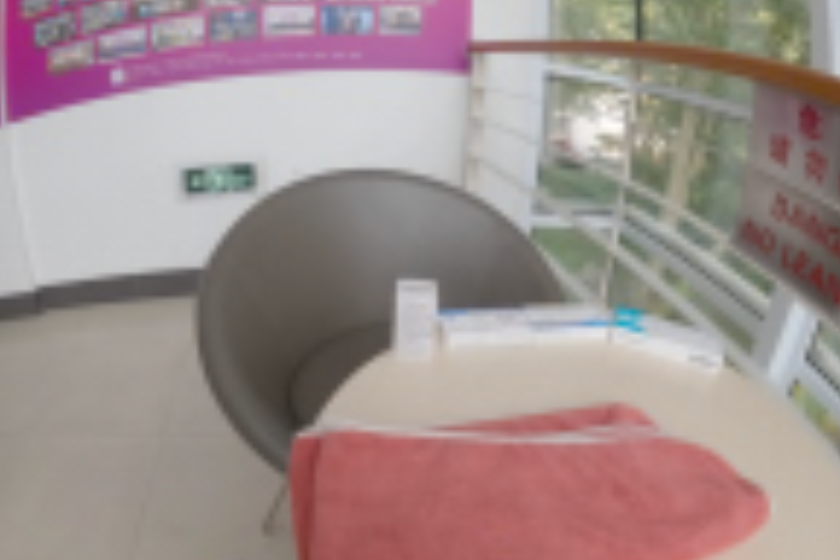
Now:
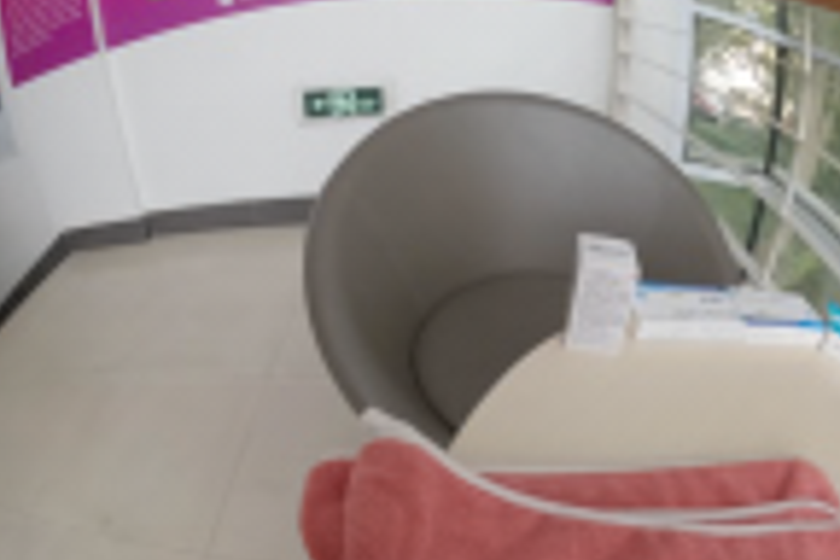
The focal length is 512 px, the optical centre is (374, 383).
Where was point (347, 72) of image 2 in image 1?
[223, 150]
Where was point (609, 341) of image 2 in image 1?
[424, 350]
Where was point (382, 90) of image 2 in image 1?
[254, 166]
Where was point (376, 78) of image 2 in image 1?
[249, 155]
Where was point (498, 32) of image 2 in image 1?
[361, 107]
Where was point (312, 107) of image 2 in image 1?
[190, 184]
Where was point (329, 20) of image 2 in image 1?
[209, 100]
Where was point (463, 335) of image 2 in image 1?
[331, 377]
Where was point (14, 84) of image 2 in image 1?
out of view
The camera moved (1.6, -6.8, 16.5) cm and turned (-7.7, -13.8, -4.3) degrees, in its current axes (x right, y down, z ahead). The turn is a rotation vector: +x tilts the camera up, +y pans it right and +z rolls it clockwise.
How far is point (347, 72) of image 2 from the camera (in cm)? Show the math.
Same point in image 1: (223, 150)
Lens distortion: too large to triangulate
Depth ~ 183.2 cm
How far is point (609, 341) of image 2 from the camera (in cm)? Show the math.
Same point in image 1: (424, 350)
Lens distortion: too large to triangulate
Depth ~ 35.1 cm
